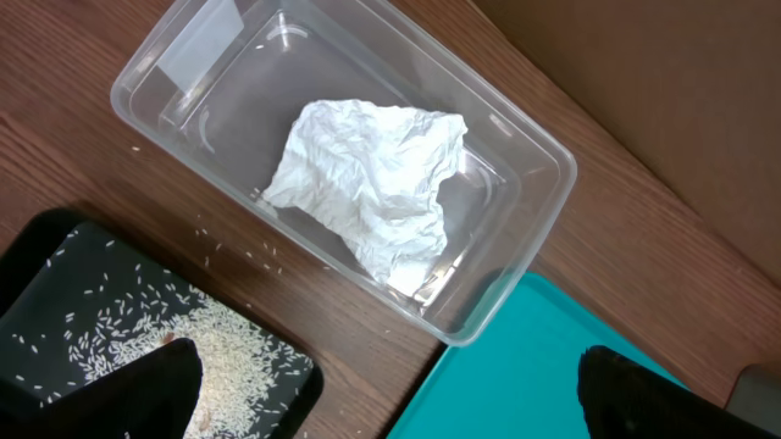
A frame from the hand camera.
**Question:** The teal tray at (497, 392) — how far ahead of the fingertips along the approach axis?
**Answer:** Roughly 22.2 cm

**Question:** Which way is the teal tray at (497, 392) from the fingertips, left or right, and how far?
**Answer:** Right: 10.9 cm

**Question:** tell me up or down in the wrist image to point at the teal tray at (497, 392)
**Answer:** Down

